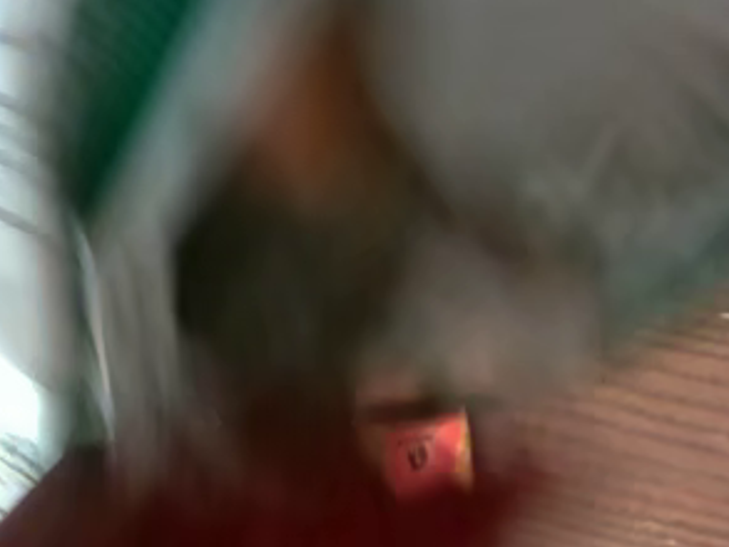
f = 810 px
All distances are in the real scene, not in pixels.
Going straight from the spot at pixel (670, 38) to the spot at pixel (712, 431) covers 8.3 cm.
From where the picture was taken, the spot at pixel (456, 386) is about 17.9 cm away.
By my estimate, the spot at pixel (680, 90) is 16.7 cm from the camera.
